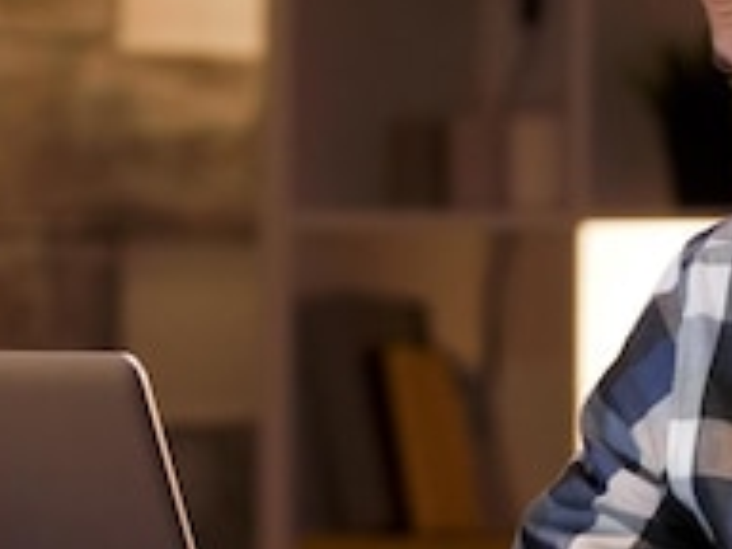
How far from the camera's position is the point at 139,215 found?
486 centimetres

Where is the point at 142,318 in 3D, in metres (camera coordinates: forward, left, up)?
(4.83, 0.26, -0.05)

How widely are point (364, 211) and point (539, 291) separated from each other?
25 cm

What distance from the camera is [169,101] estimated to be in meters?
4.90

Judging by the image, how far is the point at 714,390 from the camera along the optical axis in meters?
2.45

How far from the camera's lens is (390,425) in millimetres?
4582

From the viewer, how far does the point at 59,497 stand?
176 cm

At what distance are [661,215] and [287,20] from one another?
50 centimetres

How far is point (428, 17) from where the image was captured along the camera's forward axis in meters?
4.66

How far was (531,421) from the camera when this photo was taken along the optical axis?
4.66 metres

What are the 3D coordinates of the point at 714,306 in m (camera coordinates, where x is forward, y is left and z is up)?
(2.48, -0.21, -0.02)

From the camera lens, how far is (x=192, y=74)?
4.92m

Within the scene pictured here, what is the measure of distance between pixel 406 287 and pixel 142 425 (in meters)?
2.97

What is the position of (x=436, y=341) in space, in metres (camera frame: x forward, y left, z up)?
(4.71, -0.08, -0.08)

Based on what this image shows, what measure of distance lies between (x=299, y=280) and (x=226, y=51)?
48 cm

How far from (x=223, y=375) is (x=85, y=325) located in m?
0.22

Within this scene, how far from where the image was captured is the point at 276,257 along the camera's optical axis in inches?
179
